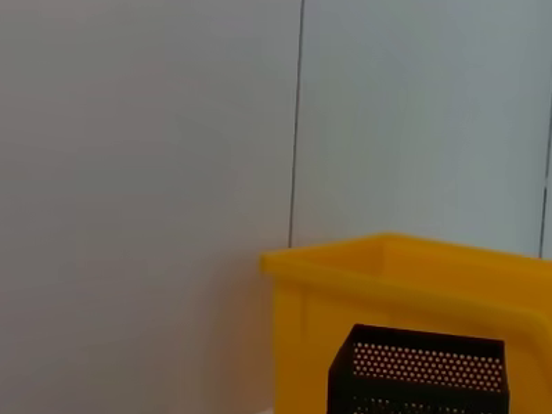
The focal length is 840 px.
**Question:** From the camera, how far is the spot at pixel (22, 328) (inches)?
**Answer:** 17.0

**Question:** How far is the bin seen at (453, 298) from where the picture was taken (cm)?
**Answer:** 42.5

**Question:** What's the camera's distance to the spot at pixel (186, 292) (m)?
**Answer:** 0.513

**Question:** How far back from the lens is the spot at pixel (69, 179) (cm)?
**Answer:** 43.9

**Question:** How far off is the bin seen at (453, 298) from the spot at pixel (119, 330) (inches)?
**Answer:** 7.3

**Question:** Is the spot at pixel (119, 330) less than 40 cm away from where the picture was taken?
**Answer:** No

